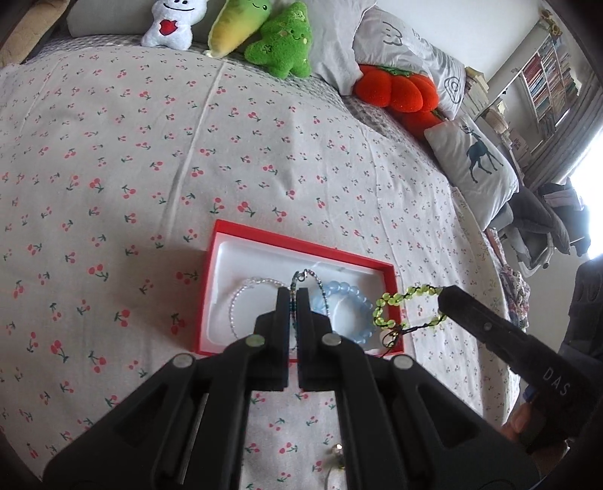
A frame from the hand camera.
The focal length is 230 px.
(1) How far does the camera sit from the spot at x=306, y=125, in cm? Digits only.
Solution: 32.5
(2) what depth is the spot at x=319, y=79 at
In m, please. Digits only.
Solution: 0.578
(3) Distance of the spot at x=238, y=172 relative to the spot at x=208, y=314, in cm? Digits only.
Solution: 16.6
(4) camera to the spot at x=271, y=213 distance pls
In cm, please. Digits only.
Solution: 23.9
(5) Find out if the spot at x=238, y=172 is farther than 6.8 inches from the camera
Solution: Yes.
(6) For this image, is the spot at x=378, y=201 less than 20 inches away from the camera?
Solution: Yes.
